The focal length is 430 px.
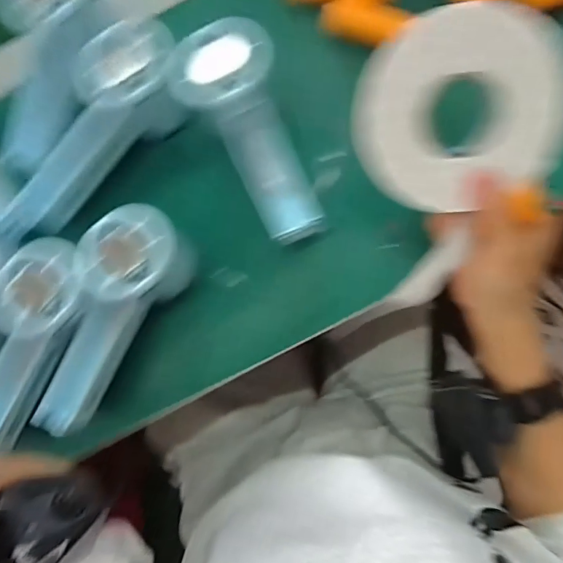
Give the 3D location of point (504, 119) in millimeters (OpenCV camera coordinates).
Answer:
(121, -87, 222)

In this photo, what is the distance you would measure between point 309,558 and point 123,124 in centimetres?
30.9

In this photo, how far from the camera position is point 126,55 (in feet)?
1.018

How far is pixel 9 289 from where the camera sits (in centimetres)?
30.6

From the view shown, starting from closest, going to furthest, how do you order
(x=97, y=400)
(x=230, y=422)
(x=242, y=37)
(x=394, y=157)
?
(x=394, y=157) < (x=242, y=37) < (x=97, y=400) < (x=230, y=422)

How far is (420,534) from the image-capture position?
0.750 feet

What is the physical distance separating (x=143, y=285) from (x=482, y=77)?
23.5cm

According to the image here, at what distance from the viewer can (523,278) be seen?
25.1 centimetres

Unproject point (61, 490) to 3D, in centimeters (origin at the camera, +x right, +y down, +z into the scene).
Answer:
(-7.6, 7.4, 16.0)

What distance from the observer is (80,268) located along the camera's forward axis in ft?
0.986

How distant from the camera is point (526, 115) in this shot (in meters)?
0.218

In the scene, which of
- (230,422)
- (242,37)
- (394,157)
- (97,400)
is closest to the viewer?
(394,157)

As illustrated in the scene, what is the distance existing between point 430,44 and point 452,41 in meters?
0.011

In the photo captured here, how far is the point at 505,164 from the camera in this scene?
0.752ft

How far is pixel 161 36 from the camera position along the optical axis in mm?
314

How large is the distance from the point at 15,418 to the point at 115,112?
0.741 feet

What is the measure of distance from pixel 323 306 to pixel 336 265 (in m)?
0.037

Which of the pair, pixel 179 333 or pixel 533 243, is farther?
pixel 179 333

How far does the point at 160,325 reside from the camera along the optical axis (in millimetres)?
344

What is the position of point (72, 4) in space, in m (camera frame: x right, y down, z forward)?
(-0.143, -0.194, 0.323)

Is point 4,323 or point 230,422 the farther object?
point 230,422

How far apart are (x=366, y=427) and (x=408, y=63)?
328mm

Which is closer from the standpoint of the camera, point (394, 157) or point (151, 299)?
point (394, 157)
